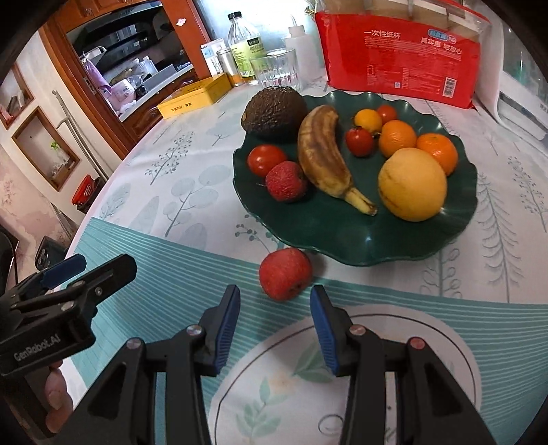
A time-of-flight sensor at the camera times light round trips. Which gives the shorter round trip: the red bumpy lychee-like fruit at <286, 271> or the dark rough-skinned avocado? the red bumpy lychee-like fruit
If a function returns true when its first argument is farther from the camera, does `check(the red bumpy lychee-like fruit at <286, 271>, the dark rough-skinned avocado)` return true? no
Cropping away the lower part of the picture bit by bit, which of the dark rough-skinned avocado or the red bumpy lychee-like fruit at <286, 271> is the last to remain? the dark rough-skinned avocado
